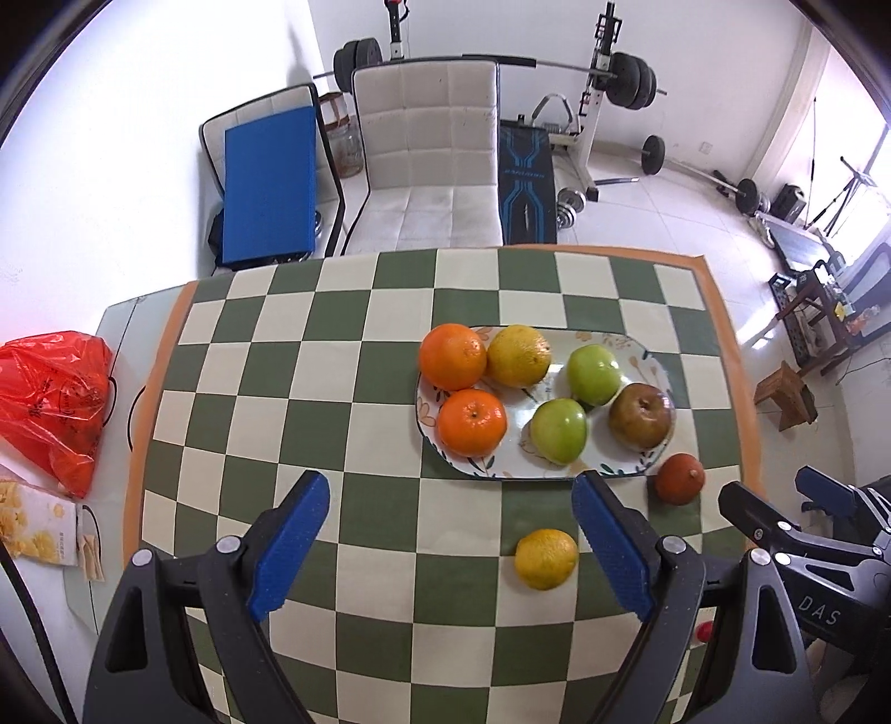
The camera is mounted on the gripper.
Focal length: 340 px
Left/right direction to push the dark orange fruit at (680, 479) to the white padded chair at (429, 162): left.
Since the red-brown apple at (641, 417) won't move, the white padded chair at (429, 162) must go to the right in the image to meet it.
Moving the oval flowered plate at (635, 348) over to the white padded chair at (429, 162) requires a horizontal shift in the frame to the left.
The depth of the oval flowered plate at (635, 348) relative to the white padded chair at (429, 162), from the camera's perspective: closer.
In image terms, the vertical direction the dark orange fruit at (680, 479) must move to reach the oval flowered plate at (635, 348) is up.
